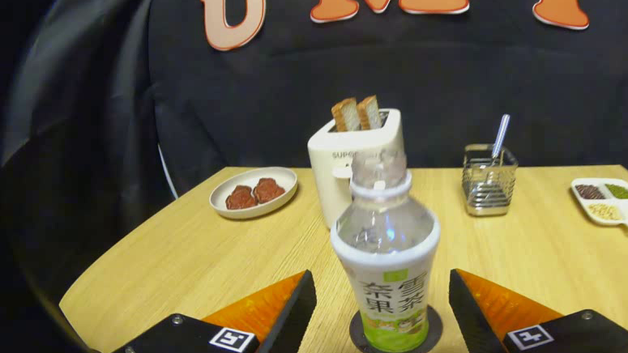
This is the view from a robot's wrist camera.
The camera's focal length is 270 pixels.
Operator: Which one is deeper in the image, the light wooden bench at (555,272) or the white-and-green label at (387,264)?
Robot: the light wooden bench
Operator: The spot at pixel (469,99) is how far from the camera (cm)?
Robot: approximately 45.7 cm
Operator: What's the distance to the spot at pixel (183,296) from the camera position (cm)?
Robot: approximately 30.4 cm
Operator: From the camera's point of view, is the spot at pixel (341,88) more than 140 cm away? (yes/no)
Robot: no
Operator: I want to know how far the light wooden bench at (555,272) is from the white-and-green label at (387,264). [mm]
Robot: approximately 281 mm
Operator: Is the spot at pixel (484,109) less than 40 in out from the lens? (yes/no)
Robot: yes
